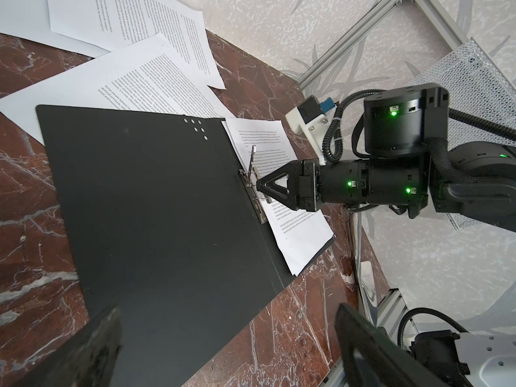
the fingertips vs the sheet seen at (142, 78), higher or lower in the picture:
Lower.
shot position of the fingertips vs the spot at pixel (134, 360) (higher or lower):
Higher.
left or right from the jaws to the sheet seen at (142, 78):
Left.
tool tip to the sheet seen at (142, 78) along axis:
31.8 cm.
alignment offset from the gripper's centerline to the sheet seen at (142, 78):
12.9 cm to the left, 8.5 cm up.
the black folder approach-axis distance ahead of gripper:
14.4 cm.
